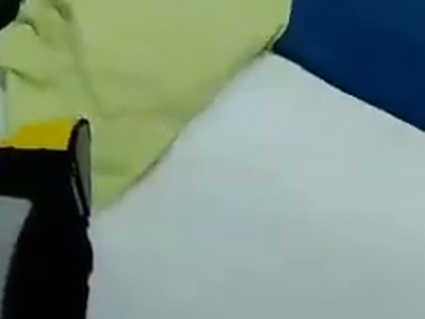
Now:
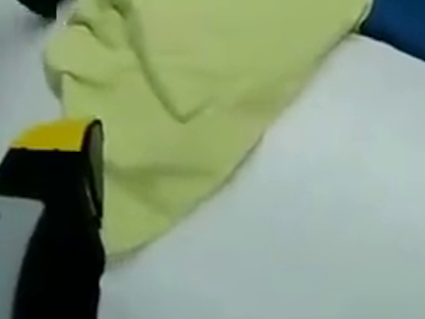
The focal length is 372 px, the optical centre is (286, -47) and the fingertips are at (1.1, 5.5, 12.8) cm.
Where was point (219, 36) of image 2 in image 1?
[146, 44]
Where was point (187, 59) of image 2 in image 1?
[118, 63]
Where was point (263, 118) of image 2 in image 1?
[176, 123]
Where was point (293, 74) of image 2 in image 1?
[208, 85]
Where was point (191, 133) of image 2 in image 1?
[113, 131]
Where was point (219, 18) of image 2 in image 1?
[149, 27]
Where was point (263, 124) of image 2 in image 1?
[176, 128]
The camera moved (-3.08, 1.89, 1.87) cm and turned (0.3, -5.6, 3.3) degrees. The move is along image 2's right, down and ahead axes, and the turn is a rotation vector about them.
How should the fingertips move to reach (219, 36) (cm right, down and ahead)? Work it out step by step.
Match in image 1: (146, 44)
Lens distortion: too large to triangulate
Estimated depth ≈ 27.2 cm
Right of the camera ≈ -5.0 cm
Down from the camera ≈ 6.2 cm
Offset = (right, down, depth) - fingertips = (-5.0, 6.2, 27.2) - (1.1, 5.5, 12.8) = (-6.1, 0.7, 14.4) cm
Between the fingers? no
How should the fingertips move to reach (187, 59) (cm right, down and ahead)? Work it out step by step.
Match in image 1: (118, 63)
Lens distortion: too large to triangulate
Estimated depth ≈ 25.3 cm
Right of the camera ≈ -7.1 cm
Down from the camera ≈ 7.5 cm
Offset = (right, down, depth) - fingertips = (-7.1, 7.5, 25.3) - (1.1, 5.5, 12.8) = (-8.2, 2.0, 12.5) cm
Between the fingers? no
